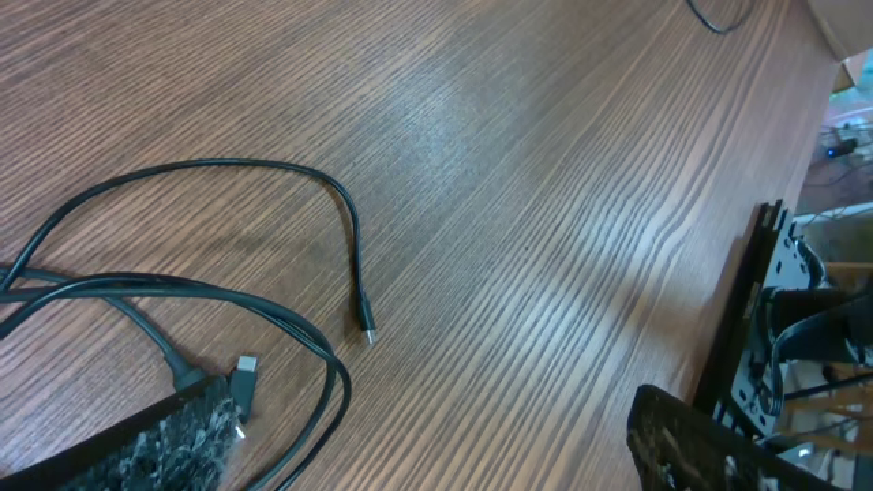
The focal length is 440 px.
> How far in front of the end effector tip, along its axis, is the smaller plug seen at [243, 375]?
A) 0.045 metres
B) 0.085 metres
B
> Lateral offset, tool tip to the smaller plug seen at [243, 375]?
A) right 0.088 metres
B) left 0.088 metres
B
